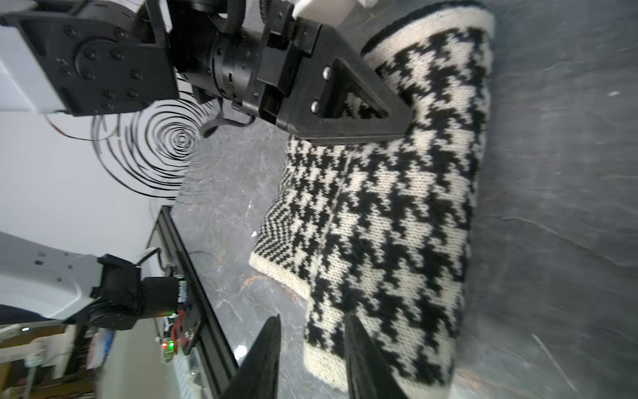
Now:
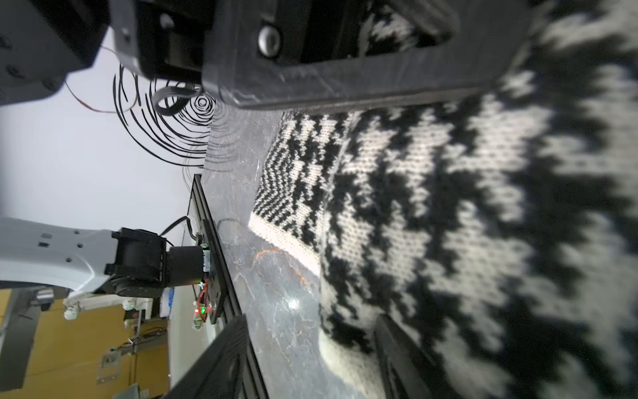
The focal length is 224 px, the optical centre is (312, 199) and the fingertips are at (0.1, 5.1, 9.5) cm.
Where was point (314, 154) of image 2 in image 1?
[311, 216]
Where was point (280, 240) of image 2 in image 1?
[280, 275]
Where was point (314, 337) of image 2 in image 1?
[302, 340]
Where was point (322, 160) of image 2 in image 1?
[317, 221]
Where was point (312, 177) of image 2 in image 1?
[309, 232]
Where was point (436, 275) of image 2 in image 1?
[389, 288]
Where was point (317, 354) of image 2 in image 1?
[303, 353]
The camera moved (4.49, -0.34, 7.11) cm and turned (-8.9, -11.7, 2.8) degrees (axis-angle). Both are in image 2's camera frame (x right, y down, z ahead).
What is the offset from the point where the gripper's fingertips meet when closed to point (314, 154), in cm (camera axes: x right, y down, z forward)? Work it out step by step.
In image 1: (311, 216)
Lens distortion: small
Corrected for the turn = (311, 216) rotated by (8.9, 11.7, -2.8) degrees = (357, 180)
Disparity in x = 357 - 314 = 43 px
Pixels from centre = 357 - 312 = 45 px
Depth = (focal length × move right - pixels from centre × move ahead) / disparity = (224 × 4.49 - 45 × 7.11) / 43 = (1005.76 - 319.95) / 43 = 685.81 / 43 = 15.9 cm
Right of the camera ≈ 0.1 cm
Down from the camera ≈ -3.0 cm
From the fingertips = (right, down, depth) - fingertips = (0.1, -3.0, 15.9) - (0.1, 5.1, 9.5) = (0.0, -8.1, 6.4) cm
Between the fingers? no
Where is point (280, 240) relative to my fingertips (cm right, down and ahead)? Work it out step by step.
In image 1: (280, 275)
Lens distortion: small
Corrected for the turn = (280, 275) rotated by (8.9, 11.7, -2.8) degrees = (329, 238)
Disparity in x = 329 - 280 = 49 px
Pixels from centre = 329 - 312 = 17 px
Depth = (focal length × move right - pixels from centre × move ahead) / disparity = (224 × 4.49 - 17 × 7.11) / 49 = (1005.76 - 120.87) / 49 = 884.89 / 49 = 18.1 cm
Right of the camera ≈ -2.6 cm
Down from the camera ≈ 3.1 cm
From the fingertips = (right, down, depth) - fingertips = (-2.6, 3.1, 18.1) - (0.1, 5.1, 9.5) = (-2.7, -2.0, 8.6) cm
Between the fingers? no
